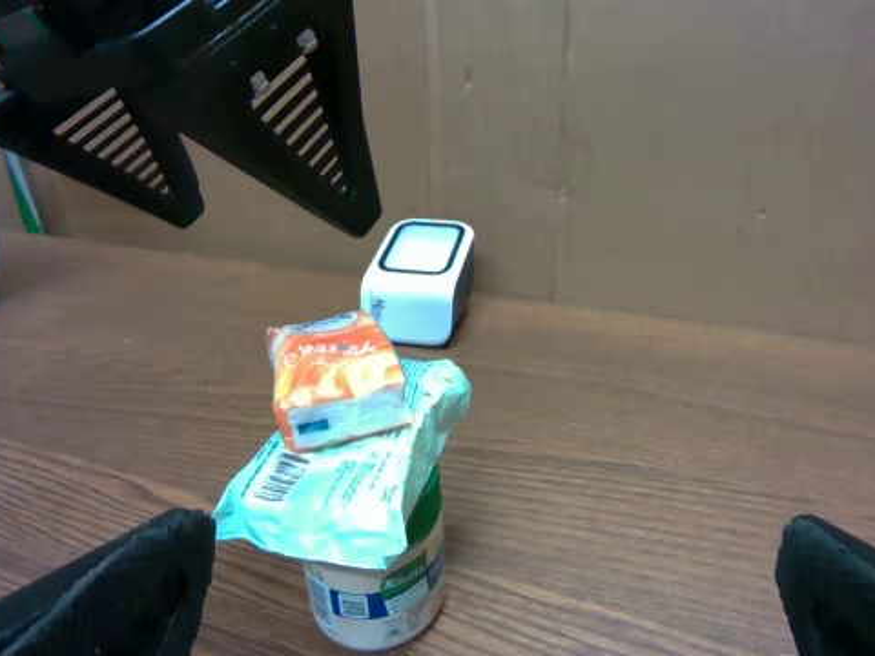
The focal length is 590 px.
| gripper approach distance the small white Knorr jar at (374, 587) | 11 centimeters |
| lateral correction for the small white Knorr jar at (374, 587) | left |
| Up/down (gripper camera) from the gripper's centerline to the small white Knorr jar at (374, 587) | down |
